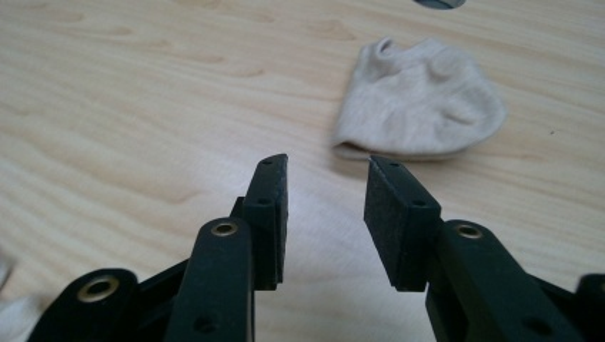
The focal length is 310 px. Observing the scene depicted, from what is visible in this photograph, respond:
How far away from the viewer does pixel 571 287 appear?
138 mm

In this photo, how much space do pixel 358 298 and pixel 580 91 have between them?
0.20 m

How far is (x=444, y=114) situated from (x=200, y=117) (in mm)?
141

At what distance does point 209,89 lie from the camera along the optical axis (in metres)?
0.21

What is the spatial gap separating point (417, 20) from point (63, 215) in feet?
0.90

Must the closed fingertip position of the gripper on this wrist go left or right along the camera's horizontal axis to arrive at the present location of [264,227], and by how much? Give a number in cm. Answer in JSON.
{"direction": "left", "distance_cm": 1.8}

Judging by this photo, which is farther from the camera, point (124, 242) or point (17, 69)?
point (17, 69)

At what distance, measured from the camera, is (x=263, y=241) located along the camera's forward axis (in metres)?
0.08

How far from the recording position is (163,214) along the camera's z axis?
15.8cm

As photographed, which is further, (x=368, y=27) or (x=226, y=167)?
(x=368, y=27)

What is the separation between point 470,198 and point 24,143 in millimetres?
256

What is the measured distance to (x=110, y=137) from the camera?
0.18m

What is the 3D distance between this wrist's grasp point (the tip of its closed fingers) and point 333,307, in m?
0.06

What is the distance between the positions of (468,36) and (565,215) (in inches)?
5.85

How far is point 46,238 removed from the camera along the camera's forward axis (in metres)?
0.15

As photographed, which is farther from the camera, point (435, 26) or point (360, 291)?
point (435, 26)

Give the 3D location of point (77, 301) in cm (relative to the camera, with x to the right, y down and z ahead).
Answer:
(-3.9, 2.3, 5.4)

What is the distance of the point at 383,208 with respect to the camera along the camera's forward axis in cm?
9.0

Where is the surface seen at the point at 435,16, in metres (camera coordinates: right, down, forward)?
(0.108, -0.125, 0.250)

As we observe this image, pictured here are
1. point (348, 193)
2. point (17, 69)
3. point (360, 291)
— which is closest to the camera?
point (360, 291)

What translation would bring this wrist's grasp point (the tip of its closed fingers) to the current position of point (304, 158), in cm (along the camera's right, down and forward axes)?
(-0.7, -1.3, 6.3)

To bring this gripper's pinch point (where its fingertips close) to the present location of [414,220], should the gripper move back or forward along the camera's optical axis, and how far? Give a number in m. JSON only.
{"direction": "back", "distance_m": 0.038}

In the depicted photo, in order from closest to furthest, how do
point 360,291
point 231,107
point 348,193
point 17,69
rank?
1. point 360,291
2. point 348,193
3. point 231,107
4. point 17,69

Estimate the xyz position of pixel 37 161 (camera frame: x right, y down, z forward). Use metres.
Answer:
(-0.151, -0.005, 0.176)

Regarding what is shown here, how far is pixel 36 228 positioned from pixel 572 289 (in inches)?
10.09

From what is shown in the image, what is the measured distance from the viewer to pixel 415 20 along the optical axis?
0.25 metres

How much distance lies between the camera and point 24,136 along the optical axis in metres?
0.19
